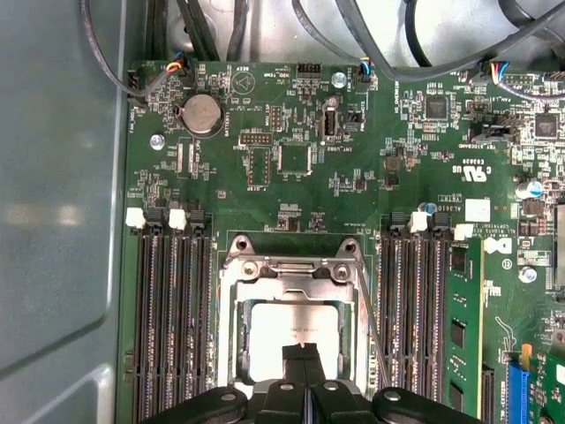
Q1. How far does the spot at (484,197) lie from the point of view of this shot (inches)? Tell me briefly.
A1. I'd say 7.2 in.

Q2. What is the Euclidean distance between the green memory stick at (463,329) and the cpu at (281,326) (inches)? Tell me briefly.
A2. ~3.3 in

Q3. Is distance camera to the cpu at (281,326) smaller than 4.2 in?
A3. no

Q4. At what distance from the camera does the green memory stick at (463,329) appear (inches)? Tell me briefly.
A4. Depth: 6.2 in.

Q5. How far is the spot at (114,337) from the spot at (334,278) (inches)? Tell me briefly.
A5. Best guess: 4.6 in.

